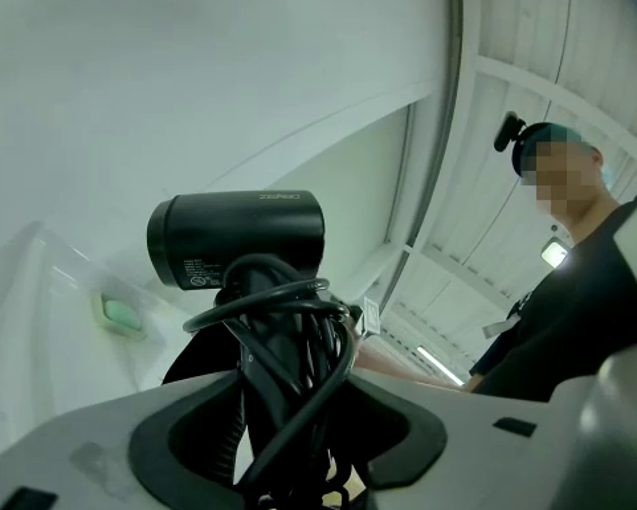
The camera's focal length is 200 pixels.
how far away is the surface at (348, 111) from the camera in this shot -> 58.4 cm, roughly.
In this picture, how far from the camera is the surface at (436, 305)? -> About 286.9 cm.
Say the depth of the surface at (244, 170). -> 42.8 cm.
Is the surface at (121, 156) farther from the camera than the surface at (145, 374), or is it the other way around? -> Looks like the surface at (145, 374).
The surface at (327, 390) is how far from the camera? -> Looks like 7.9 cm.
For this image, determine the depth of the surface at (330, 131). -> It's 57.3 cm away.
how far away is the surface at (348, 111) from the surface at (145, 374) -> Approximately 89.8 cm.
